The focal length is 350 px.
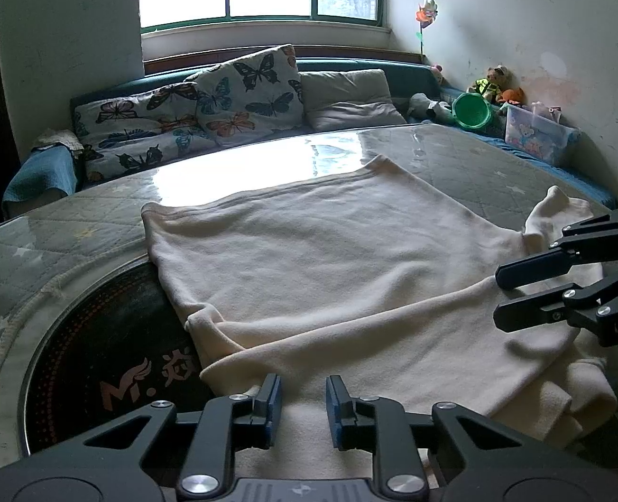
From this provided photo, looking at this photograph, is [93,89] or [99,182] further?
[93,89]

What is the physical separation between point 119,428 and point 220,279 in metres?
0.176

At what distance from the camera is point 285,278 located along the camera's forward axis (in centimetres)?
24.9

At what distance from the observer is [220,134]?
60.54 inches

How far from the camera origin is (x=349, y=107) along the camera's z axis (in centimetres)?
179.4

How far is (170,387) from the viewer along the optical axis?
0.567 feet

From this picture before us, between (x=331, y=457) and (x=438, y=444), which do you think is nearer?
(x=438, y=444)

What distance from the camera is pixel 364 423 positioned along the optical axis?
94 millimetres

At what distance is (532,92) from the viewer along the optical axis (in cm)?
167.8

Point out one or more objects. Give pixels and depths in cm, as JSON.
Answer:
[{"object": "cream garment", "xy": [349, 276], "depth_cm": 24.9}]

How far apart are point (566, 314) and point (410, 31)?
9.827ft

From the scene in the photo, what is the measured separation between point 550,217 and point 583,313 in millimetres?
261

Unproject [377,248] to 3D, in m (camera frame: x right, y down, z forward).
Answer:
(0.054, -0.003, 0.274)

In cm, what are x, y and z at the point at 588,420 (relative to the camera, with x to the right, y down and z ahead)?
(15.8, 8.7, 13.3)

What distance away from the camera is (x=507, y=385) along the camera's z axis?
0.156m

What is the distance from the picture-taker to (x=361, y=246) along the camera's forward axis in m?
0.275

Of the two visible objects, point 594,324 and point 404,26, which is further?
point 404,26

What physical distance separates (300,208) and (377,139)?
0.292 metres
